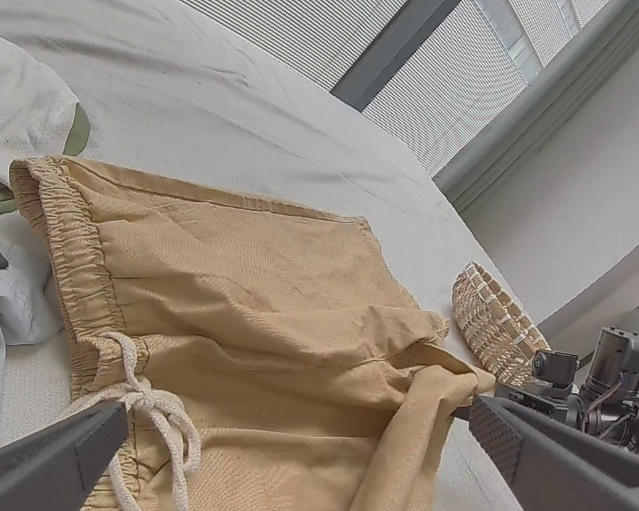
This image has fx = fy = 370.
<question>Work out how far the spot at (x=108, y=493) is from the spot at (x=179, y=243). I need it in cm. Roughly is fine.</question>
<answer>approx 15 centimetres</answer>
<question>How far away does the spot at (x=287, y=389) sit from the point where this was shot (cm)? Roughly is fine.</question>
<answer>I'd estimate 27 centimetres.</answer>
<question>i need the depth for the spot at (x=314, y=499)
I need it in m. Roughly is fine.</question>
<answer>About 0.24 metres from the camera.</answer>
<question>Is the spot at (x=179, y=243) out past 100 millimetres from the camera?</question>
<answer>Yes.</answer>
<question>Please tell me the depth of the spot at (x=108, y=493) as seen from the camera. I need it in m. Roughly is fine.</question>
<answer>That's 0.15 metres.</answer>
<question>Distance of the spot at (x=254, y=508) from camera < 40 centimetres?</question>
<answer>Yes.</answer>
